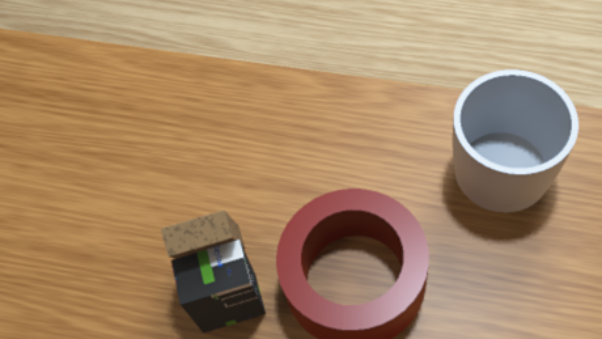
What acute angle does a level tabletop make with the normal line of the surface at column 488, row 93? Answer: 2°
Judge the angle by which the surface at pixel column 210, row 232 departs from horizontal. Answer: 20°
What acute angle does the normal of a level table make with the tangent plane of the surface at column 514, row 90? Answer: 3°
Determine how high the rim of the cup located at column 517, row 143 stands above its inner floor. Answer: 0.07m
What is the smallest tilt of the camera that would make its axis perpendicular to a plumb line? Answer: 60°
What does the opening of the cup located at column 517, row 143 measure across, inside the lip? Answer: 0.08m
